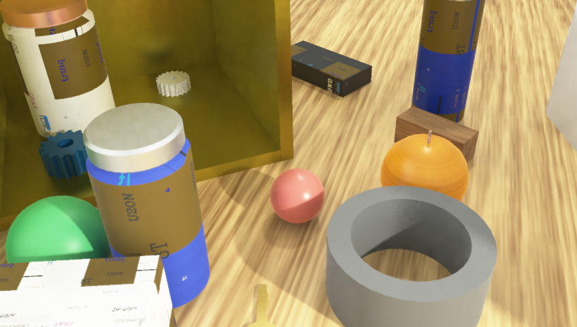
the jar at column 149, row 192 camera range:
30.0cm
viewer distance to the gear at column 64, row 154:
45.4cm
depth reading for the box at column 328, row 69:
60.6cm
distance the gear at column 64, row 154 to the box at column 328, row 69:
29.5cm
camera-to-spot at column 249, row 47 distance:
50.9cm
